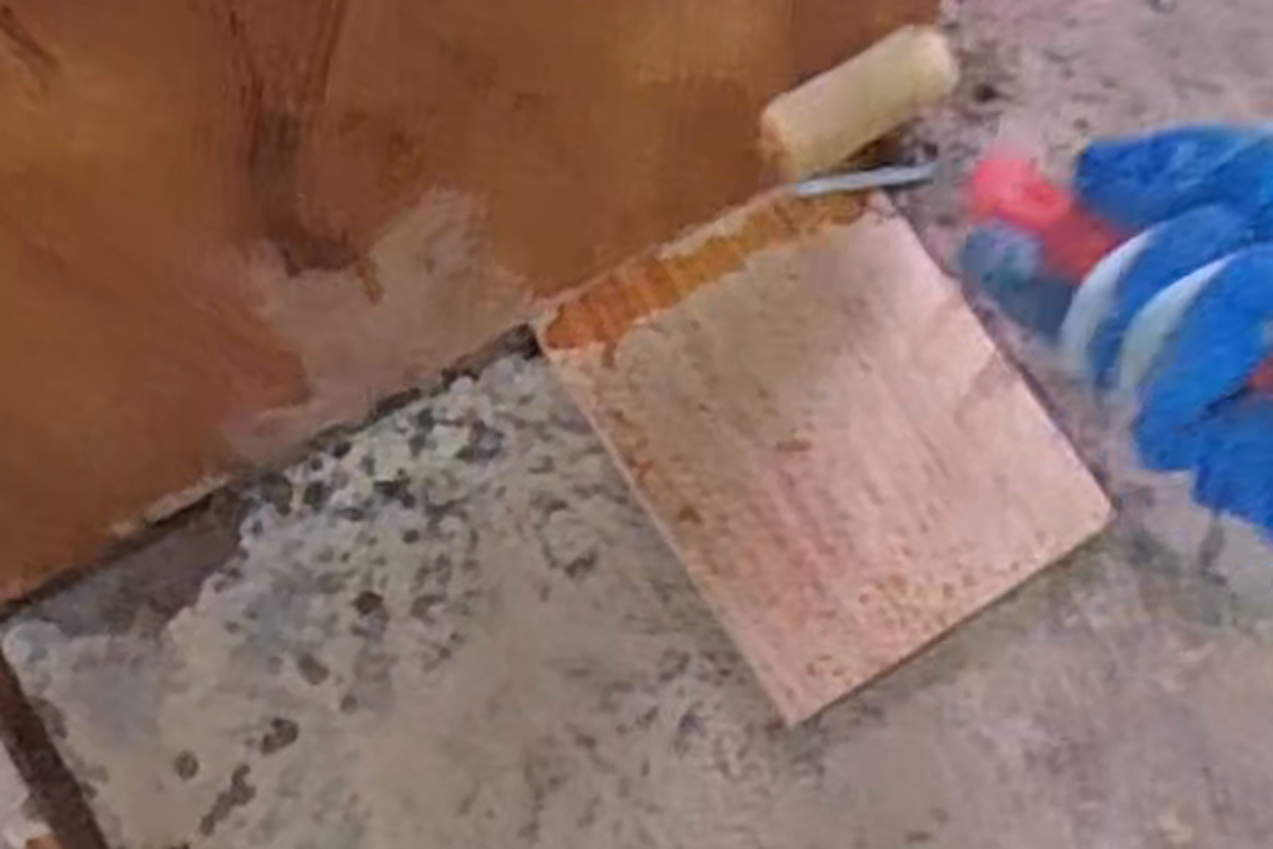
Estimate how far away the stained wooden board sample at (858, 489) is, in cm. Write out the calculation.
Edges: (655, 253), (917, 653)
True span ≈ 15.1 cm
Apparent span = √((917 − 655)² + (653 − 253)²) = 478 px
Focal length ≈ 1570 px
Depth = focal length × true span / apparent span = 1570 × 15.1 / 478 = 49.6 cm
